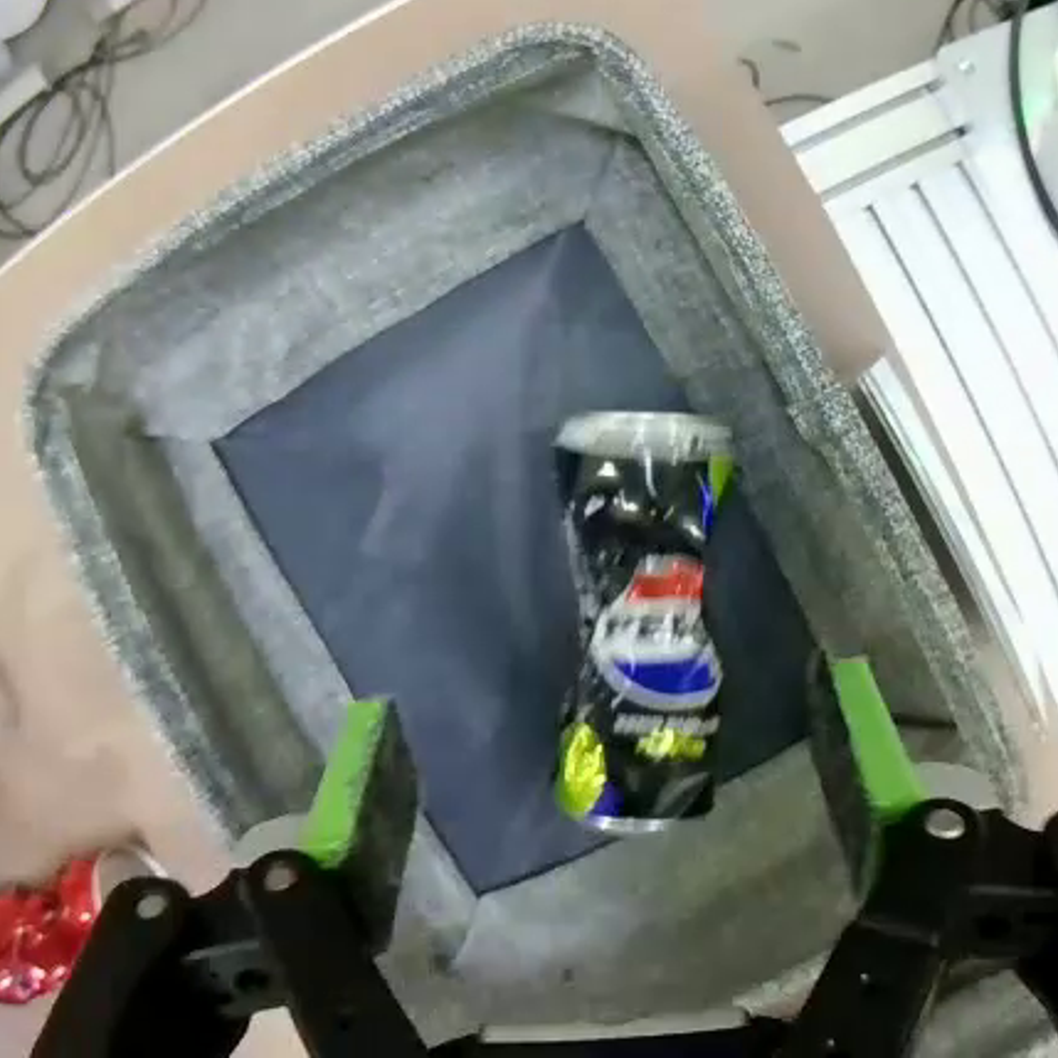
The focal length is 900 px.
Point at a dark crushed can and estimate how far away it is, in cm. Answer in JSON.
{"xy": [642, 477], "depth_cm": 26.9}
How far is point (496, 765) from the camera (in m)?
0.318
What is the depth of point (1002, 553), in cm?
44.7
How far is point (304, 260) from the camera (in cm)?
30.0
